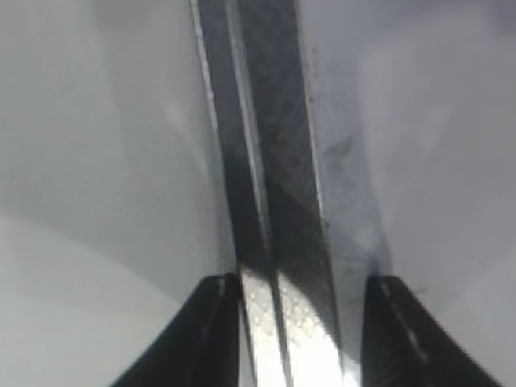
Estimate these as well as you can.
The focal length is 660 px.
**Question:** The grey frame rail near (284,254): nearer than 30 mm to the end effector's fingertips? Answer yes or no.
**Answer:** yes

